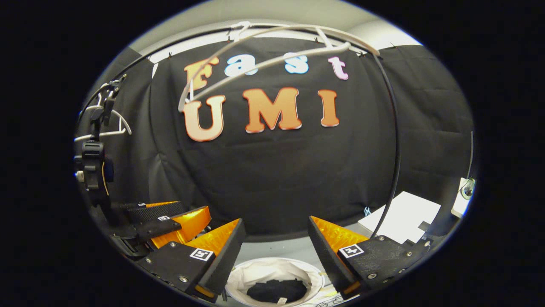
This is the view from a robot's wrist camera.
Input: How far into the scene is the spot at pixel [380, 154], counting from the camera (cm)? Digits only.
Output: 98.3
Input: Is the camera closer to the spot at pixel [366, 181] than to the spot at pixel [253, 63]?
Output: No
Input: Between the spot at pixel [355, 163] and the spot at pixel [179, 113], which is nearer the lens?
Output: spot at pixel [179, 113]
Input: From the camera's point of view, is the spot at pixel [270, 155] more than 70 cm away?
Output: Yes
Input: What distance is the spot at pixel [287, 214] from the camera at (cm)? Digits only.
Output: 97.5
